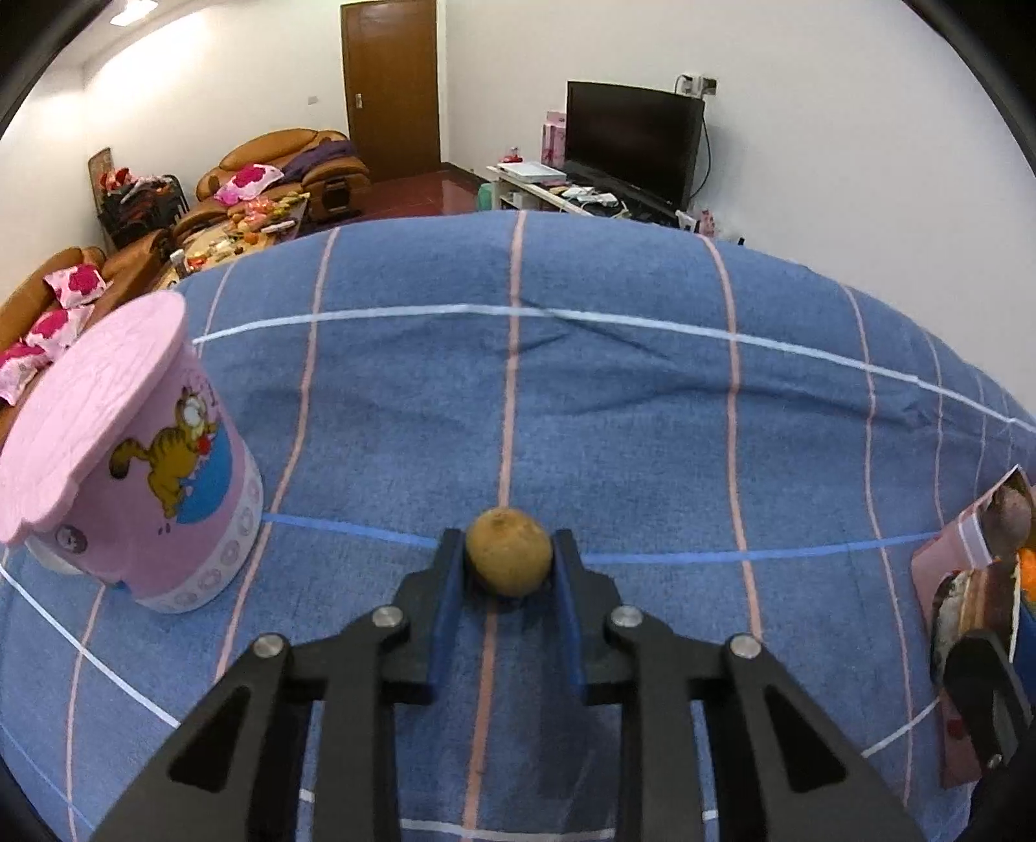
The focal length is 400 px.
**Question:** Jaw opening for the small brown fruit? (in inches) Number only.
**Answer:** 1.1

